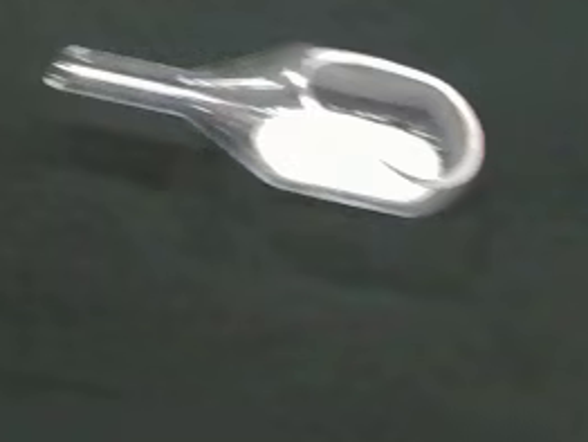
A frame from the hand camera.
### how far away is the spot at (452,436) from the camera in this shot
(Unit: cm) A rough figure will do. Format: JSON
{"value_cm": 30}

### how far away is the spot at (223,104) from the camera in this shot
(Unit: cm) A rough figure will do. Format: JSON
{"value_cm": 33}

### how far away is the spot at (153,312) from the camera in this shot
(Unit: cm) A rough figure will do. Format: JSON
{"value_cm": 31}

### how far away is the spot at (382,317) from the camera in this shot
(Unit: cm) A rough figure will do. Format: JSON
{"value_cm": 31}

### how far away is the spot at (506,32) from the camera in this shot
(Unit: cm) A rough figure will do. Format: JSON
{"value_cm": 36}

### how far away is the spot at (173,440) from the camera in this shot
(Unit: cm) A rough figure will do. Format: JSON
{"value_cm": 29}

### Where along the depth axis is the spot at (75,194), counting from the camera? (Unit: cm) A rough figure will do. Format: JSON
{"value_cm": 33}

